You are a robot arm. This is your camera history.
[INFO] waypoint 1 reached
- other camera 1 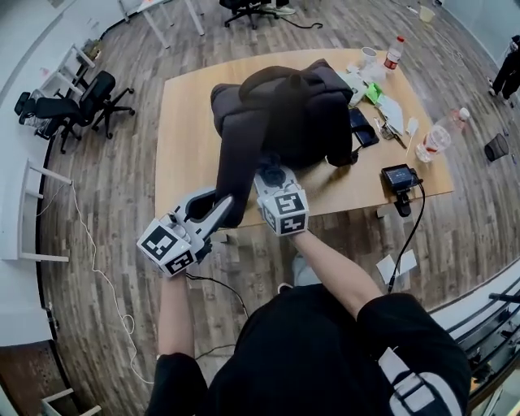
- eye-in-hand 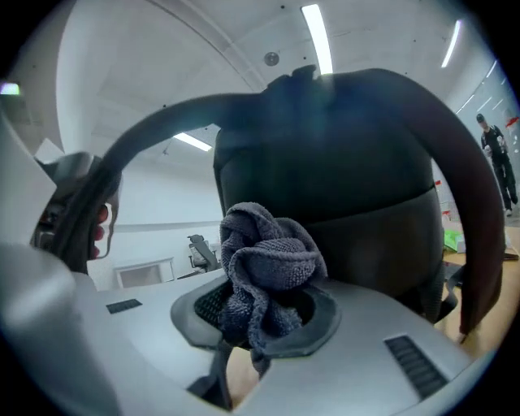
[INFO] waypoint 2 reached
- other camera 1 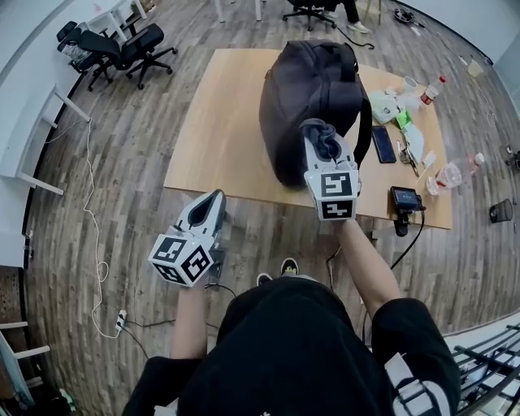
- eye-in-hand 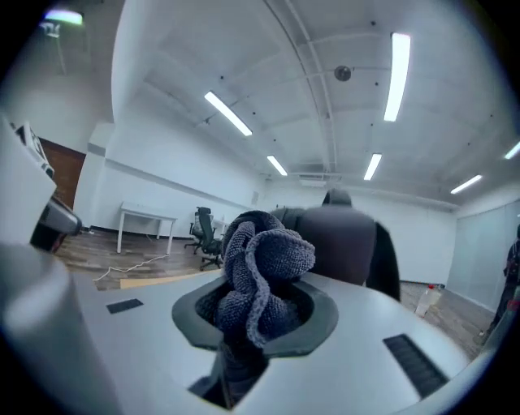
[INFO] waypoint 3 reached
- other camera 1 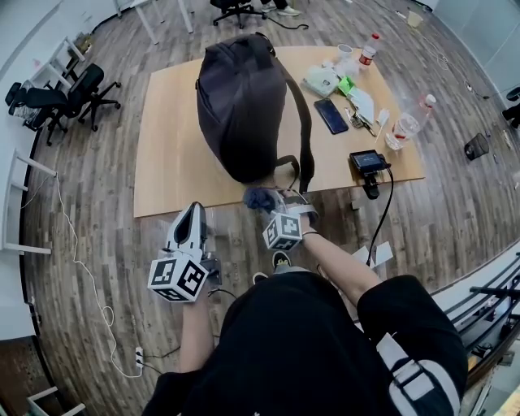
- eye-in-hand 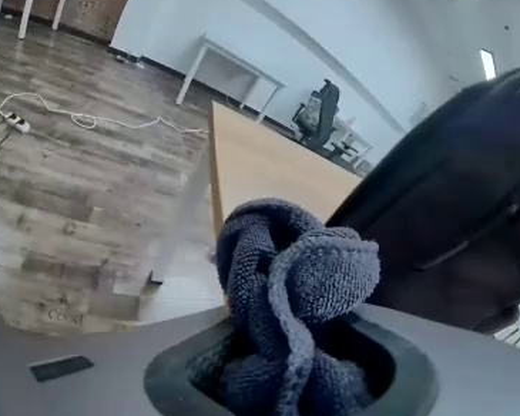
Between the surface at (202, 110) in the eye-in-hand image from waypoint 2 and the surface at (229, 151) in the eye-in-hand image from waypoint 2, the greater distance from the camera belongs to the surface at (229, 151) in the eye-in-hand image from waypoint 2.
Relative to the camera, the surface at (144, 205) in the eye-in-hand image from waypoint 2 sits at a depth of 2.25 m.
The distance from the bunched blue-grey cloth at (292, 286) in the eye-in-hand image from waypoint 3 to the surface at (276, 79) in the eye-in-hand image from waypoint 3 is 2.57 m.
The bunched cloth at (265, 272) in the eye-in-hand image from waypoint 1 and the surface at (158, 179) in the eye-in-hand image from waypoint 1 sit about 3.69 m from each other.
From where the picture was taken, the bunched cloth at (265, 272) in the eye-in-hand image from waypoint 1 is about 0.06 m away.
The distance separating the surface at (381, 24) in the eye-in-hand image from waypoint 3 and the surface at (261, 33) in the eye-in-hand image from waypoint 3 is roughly 1.91 m.
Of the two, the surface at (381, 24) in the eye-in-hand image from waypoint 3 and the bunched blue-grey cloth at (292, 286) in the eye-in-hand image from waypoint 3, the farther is the surface at (381, 24) in the eye-in-hand image from waypoint 3.
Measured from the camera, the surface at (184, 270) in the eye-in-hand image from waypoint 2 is 1.78 m away.
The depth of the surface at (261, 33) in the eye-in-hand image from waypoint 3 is 2.45 m.
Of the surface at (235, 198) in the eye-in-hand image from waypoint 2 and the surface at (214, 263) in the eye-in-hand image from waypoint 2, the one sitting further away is the surface at (235, 198) in the eye-in-hand image from waypoint 2.
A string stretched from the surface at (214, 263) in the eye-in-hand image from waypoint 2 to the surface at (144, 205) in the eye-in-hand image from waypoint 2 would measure 2.08 m.
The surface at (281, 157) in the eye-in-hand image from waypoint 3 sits 0.48 m from the camera.
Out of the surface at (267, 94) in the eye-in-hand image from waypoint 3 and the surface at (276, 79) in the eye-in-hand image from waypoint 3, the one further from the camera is the surface at (267, 94) in the eye-in-hand image from waypoint 3.
